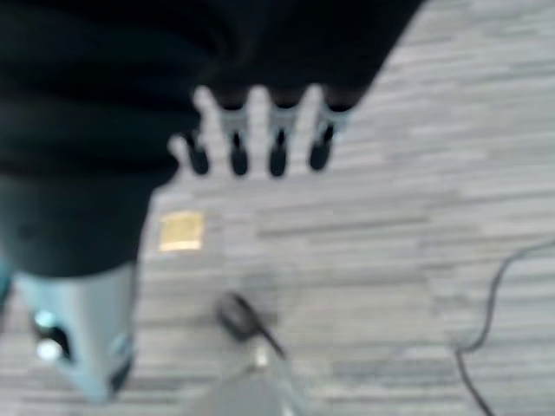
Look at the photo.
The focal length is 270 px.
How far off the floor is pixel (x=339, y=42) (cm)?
roughly 49.6 cm
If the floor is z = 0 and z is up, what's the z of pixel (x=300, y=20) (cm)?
roughly 50.4 cm
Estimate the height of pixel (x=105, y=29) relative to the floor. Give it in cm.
roughly 51.7 cm
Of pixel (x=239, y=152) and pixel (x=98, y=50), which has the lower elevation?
pixel (x=239, y=152)
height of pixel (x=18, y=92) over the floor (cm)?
roughly 49.8 cm
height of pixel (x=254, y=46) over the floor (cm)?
roughly 49.9 cm
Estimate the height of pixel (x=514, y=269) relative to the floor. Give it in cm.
roughly 0.0 cm
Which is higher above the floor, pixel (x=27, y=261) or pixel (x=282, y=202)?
pixel (x=27, y=261)
